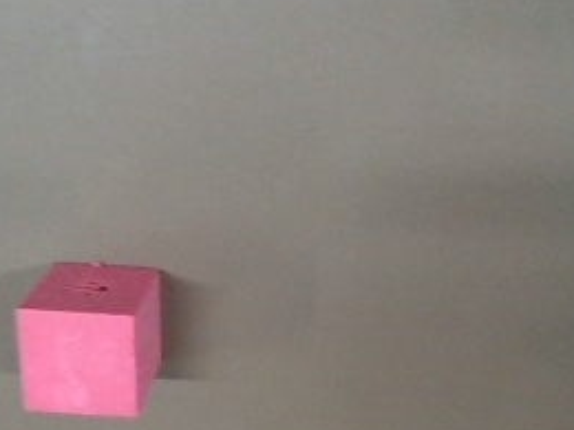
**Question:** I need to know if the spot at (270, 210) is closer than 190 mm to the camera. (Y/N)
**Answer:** N

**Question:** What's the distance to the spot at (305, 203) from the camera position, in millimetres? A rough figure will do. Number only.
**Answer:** 462

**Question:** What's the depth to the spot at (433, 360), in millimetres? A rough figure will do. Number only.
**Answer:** 488

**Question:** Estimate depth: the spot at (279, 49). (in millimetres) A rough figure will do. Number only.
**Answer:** 437

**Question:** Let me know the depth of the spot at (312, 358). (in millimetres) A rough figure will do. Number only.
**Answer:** 492

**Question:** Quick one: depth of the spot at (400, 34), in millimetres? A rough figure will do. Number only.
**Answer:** 430

